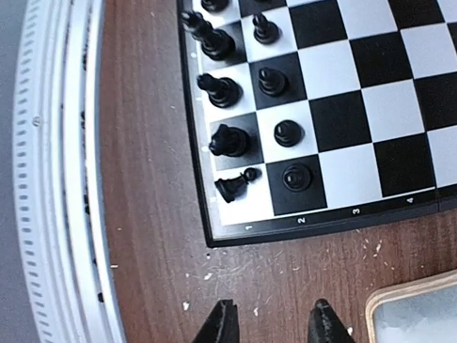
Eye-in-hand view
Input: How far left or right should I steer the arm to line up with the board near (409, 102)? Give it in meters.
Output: The lateral move that lines the hand up with the board near (409, 102) is 0.079m right.
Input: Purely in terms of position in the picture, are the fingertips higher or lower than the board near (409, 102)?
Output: In the picture, the fingertips appear lower than the board near (409, 102).
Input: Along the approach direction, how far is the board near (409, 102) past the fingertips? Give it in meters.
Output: Along where the gripper points, the separation between its tips and the board near (409, 102) is 0.103m.
